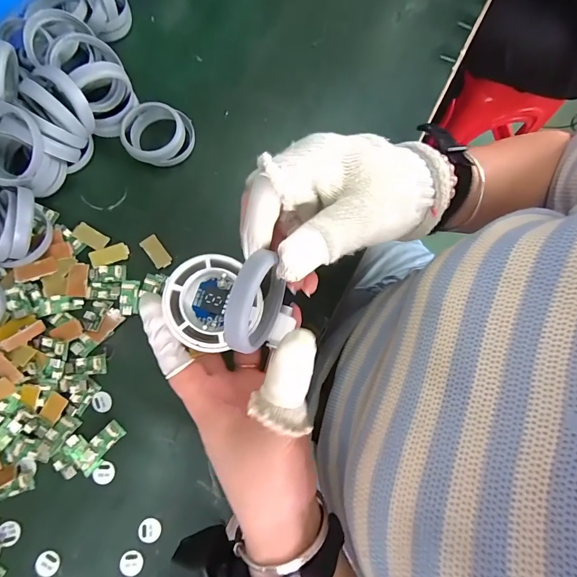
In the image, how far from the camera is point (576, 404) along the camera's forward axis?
0.519 feet

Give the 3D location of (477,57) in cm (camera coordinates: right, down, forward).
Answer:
(34.8, -42.6, 65.7)

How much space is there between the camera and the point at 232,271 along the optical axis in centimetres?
21.6

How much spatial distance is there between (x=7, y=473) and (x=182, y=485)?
13.7 cm

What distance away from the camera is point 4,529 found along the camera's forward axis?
0.913 feet

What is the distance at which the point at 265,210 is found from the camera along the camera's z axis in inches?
7.72

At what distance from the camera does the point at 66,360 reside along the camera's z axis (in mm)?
297

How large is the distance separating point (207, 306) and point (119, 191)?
0.679ft

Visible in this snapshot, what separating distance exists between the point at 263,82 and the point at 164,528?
43.5 cm

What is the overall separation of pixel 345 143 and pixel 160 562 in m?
0.337

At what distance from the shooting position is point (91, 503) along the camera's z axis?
0.284m

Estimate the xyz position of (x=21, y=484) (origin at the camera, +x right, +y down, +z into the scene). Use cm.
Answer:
(-21.2, 15.6, 28.3)

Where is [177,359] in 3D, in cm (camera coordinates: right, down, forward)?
(-6.8, 4.4, 21.9)

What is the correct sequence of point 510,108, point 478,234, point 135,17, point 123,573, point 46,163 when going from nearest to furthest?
point 478,234 → point 123,573 → point 46,163 → point 135,17 → point 510,108

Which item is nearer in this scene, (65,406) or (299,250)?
(299,250)

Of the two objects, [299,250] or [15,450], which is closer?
[299,250]

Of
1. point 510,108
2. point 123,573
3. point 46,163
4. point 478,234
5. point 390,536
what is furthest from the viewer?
point 510,108

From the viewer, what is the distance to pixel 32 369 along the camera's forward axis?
29.5 cm

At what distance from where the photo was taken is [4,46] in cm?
29.3

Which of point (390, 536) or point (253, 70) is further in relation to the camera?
point (253, 70)

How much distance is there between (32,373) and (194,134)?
0.259 m

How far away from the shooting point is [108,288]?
1.045ft

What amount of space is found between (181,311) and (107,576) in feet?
0.763
